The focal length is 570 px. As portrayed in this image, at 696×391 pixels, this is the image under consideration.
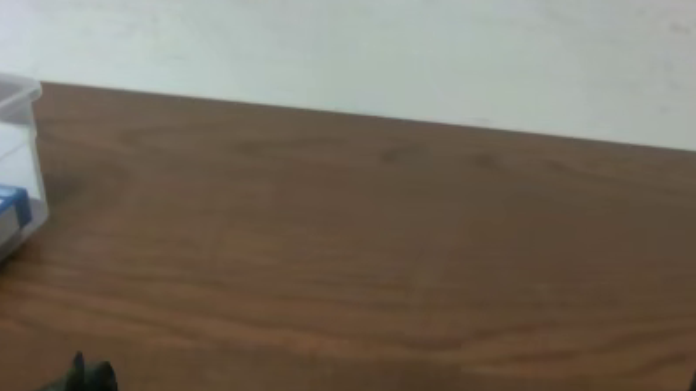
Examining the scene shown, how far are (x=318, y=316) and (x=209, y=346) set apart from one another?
66mm

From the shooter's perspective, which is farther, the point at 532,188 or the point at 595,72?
the point at 595,72

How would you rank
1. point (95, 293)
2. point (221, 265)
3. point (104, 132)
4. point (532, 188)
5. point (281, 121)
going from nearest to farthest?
point (95, 293), point (221, 265), point (532, 188), point (104, 132), point (281, 121)

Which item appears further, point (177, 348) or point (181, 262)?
point (181, 262)

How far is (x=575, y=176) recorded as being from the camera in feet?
1.75

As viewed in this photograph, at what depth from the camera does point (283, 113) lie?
61.2cm

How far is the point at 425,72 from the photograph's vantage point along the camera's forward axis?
0.59m

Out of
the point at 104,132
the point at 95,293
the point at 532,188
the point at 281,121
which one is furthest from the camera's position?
the point at 281,121

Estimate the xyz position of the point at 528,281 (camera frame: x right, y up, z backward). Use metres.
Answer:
(0.129, -0.061, -0.395)

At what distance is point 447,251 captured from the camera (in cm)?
41.9

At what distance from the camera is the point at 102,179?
479 mm

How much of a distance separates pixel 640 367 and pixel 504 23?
1.177ft

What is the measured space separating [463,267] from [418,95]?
25.5 cm

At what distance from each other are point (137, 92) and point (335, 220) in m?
0.31

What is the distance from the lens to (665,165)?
568 mm

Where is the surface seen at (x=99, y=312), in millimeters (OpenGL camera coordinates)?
(-146, -70, -349)

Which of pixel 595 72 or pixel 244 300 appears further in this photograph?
pixel 595 72

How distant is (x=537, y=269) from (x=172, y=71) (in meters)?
0.43

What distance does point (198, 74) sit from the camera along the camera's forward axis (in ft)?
2.03

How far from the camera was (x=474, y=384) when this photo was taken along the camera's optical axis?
31.3cm

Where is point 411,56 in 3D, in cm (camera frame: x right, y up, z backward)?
(6.6, 14.2, -58.4)

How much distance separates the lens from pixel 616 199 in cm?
50.1

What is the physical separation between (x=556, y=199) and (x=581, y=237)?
0.06m
